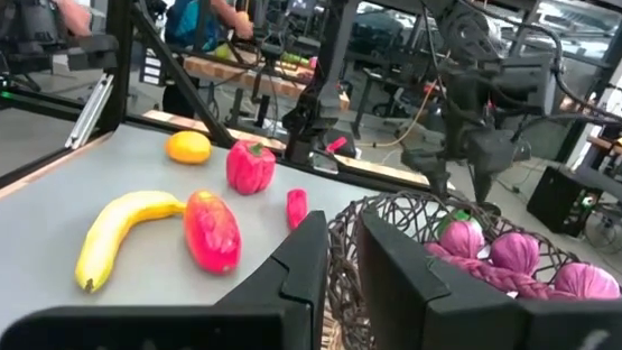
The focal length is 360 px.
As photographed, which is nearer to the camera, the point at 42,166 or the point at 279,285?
the point at 279,285

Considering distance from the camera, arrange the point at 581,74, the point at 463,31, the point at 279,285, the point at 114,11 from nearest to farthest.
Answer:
the point at 279,285
the point at 463,31
the point at 114,11
the point at 581,74

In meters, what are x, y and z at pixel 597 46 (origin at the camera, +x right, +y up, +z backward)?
(3.545, 1.583, -4.413)

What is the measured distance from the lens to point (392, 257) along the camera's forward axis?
0.075m

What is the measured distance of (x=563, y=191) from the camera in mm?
3099

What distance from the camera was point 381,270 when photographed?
8.1 centimetres

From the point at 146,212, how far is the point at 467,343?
0.448 meters

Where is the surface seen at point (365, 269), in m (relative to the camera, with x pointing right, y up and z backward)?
(0.014, -0.024, -0.094)

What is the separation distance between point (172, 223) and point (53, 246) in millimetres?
126

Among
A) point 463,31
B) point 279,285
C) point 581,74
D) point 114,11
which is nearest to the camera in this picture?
point 279,285

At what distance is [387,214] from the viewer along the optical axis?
0.428 metres

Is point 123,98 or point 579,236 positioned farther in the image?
point 579,236

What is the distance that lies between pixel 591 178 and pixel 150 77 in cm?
347.3

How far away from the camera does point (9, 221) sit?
394mm

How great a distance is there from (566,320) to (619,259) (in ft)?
12.396

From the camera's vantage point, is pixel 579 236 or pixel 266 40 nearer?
pixel 266 40

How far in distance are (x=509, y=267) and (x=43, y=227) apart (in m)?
0.505

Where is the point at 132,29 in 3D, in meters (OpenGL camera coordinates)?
(-0.310, 0.252, -0.628)

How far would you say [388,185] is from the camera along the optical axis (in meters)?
0.744

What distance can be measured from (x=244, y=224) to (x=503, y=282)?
0.320m

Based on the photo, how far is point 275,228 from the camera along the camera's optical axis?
514 millimetres

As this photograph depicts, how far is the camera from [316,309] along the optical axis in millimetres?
67

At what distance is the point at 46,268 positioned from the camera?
1.139 ft
